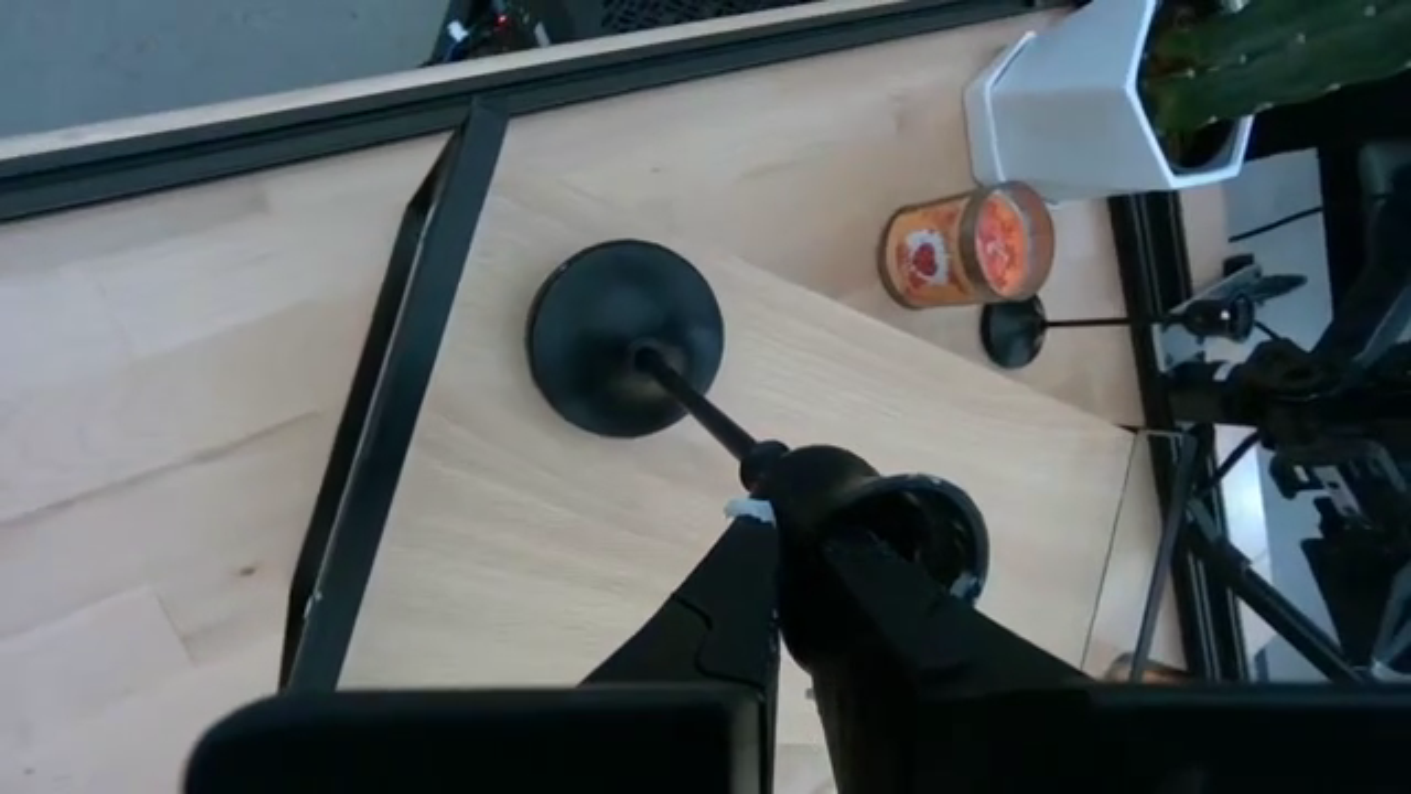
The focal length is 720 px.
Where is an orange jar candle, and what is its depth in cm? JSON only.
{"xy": [966, 243], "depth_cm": 44.4}
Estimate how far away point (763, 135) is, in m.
0.459
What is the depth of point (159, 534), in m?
0.324
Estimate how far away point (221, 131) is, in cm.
31.1
